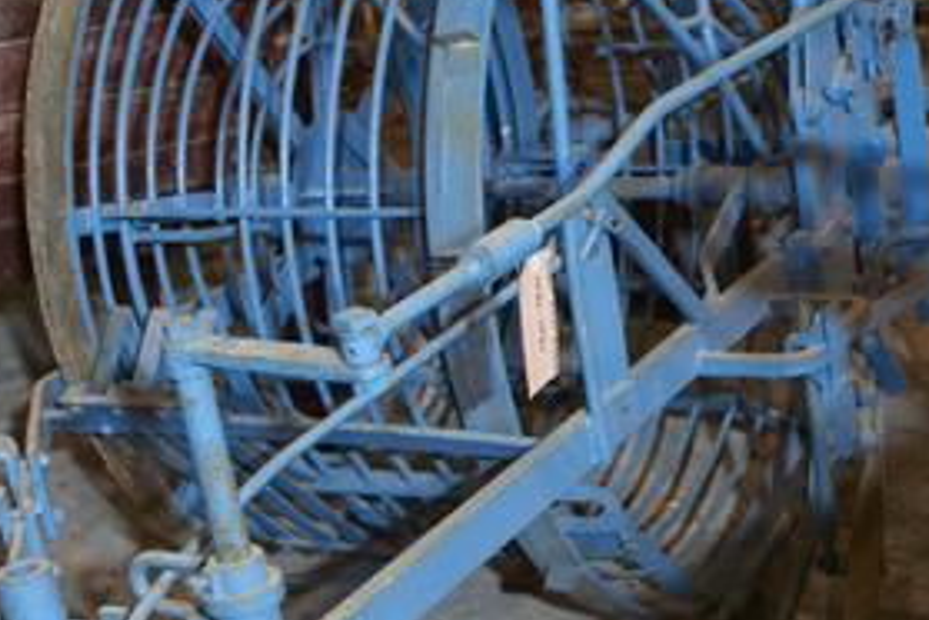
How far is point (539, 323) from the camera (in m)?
2.912
